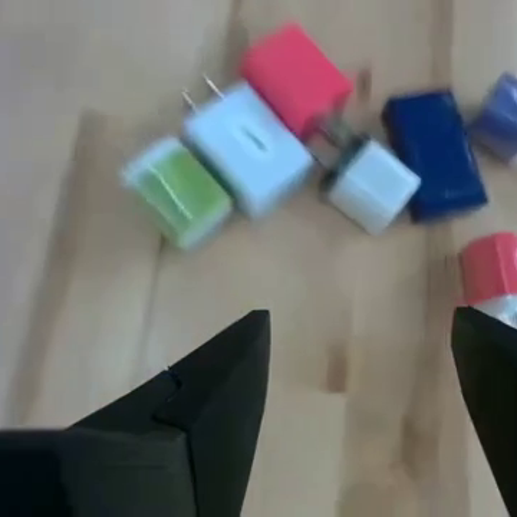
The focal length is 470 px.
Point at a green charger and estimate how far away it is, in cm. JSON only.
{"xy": [175, 190], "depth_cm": 18.1}
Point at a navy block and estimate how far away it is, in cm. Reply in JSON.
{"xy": [438, 132], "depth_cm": 22.2}
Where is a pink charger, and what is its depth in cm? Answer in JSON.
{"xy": [295, 78], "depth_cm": 19.8}
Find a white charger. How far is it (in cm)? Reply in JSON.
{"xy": [247, 144], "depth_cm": 19.5}
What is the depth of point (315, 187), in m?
0.222
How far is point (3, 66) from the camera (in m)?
0.208
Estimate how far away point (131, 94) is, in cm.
21.6
